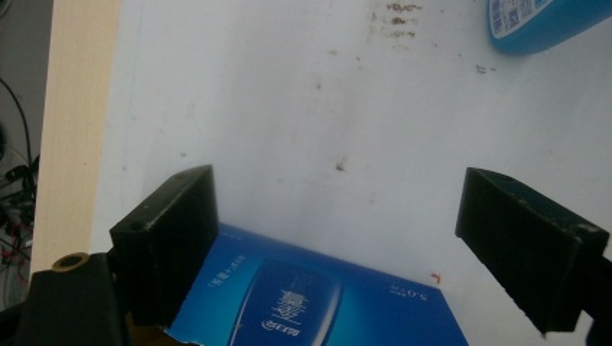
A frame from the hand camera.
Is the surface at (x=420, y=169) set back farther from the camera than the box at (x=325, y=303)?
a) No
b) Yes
b

